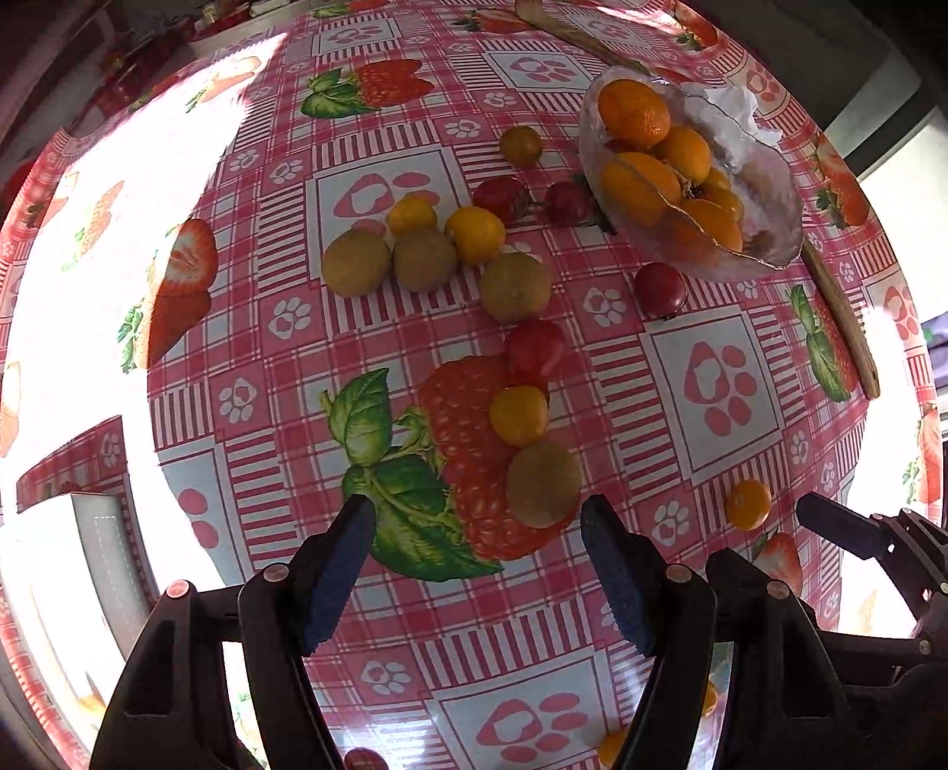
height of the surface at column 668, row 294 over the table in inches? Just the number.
0.7
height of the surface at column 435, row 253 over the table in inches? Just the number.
0.7
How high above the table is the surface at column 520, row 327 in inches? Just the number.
0.6
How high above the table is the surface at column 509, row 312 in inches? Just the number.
0.6
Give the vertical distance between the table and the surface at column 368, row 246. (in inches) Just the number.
0.9
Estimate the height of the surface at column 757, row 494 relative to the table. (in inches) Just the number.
0.6
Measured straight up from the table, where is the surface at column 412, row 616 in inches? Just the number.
0.0
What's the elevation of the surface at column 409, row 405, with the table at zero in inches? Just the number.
0.0
